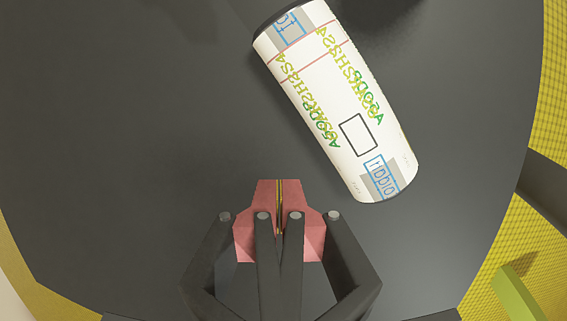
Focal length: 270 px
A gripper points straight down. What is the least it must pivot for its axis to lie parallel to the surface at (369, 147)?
90 deg
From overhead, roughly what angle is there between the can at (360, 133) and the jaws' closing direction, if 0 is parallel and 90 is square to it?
56 deg
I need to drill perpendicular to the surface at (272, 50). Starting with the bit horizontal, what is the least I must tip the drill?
51 deg
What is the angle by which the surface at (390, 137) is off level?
34 deg
